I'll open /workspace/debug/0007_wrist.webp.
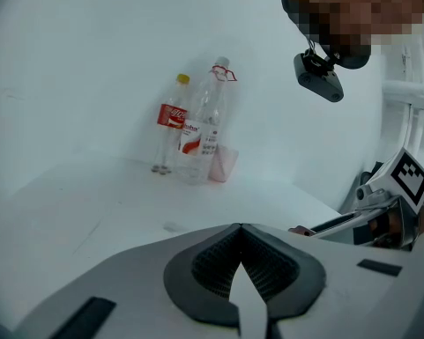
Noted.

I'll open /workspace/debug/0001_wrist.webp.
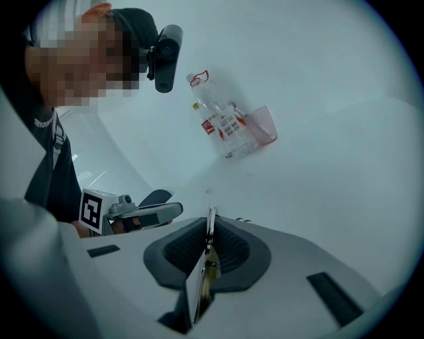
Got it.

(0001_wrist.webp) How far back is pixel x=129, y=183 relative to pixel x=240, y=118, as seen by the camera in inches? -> 25.6 inches
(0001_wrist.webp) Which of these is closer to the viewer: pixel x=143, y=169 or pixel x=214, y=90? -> Pixel x=214, y=90
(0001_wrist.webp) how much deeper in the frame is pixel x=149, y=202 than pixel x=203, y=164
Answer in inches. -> 10.5 inches
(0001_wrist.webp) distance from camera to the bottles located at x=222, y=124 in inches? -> 11.6 inches
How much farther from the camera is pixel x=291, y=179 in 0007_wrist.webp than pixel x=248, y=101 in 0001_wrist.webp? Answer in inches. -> 11.9 inches
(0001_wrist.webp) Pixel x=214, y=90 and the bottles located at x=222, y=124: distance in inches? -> 5.4 inches
